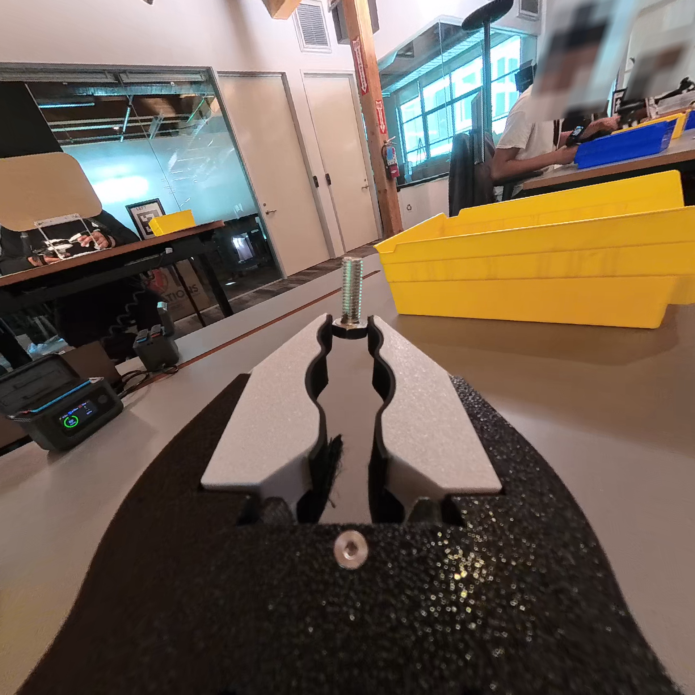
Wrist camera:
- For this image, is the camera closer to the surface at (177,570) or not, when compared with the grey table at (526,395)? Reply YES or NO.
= YES
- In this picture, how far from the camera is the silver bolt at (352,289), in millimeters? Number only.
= 132
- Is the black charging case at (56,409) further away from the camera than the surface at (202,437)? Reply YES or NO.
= YES
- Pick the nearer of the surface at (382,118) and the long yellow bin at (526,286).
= long yellow bin at (526,286)
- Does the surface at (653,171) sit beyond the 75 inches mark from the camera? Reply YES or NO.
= NO
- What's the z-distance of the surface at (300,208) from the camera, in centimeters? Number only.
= 428.7
